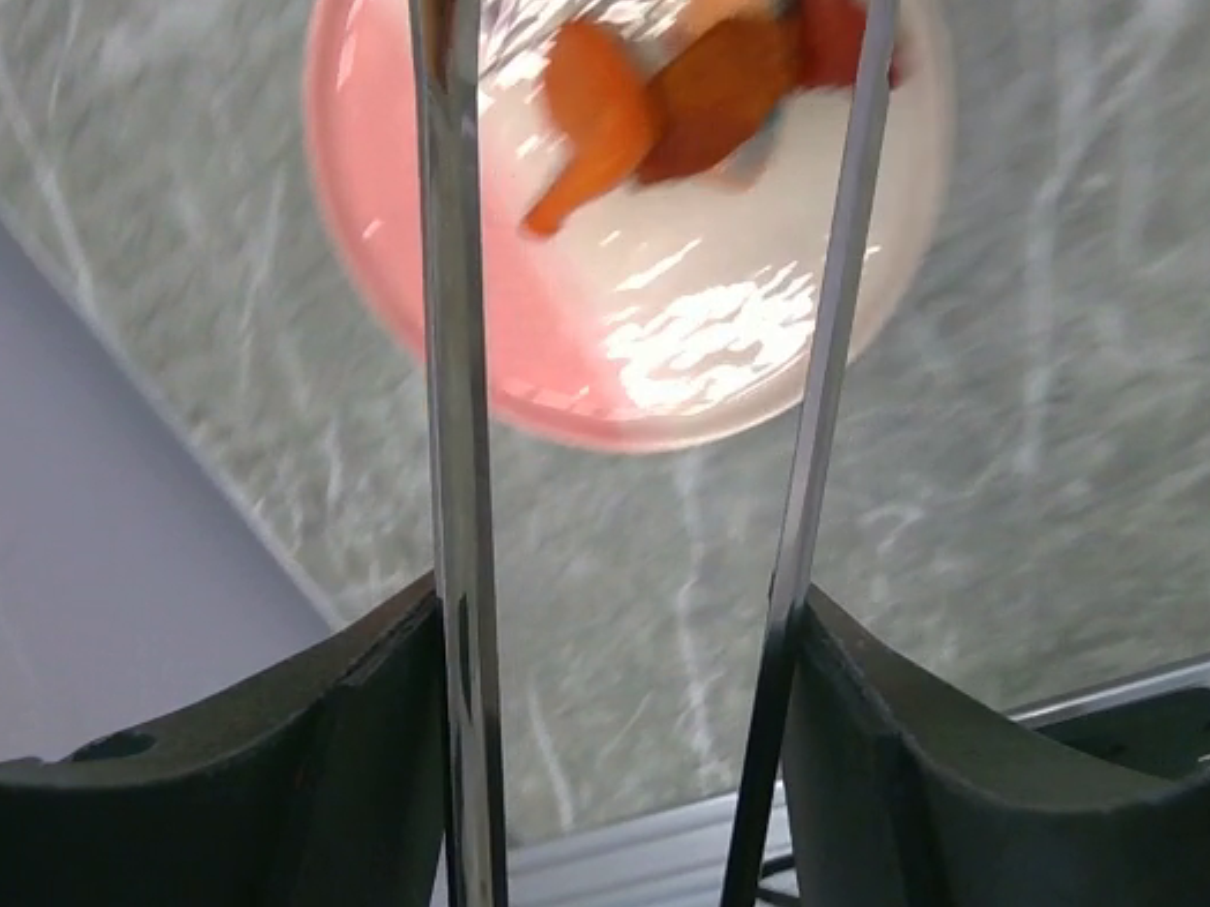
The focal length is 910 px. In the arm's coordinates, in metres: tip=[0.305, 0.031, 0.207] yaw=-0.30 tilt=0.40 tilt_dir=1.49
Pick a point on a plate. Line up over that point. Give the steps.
Plate: pixel (650, 328)
Spot straight below the gripper: (699, 275)
Error right in the image ≈ -0.018 m
Error up in the image ≈ -0.021 m
Image right, in the arm's axes = (cos(yaw), sin(yaw)) = (cos(-0.30), sin(-0.30)) = (0.955, -0.296)
Image up, in the arm's axes = (-sin(yaw), cos(yaw)) = (0.296, 0.955)
Move = error right × image right + error up × image up = -0.018 × (0.955, -0.296) + (-0.021) × (0.296, 0.955) = (-0.023, -0.015) m
Goal = tip + move = (0.305, 0.031) + (-0.023, -0.015) = (0.282, 0.016) m
Length of the move = √((-0.023)² + (-0.015)²) = 0.027 m
Lined up to begin with (within 0.02 m)? 0.027 ≥ 0.02, so no
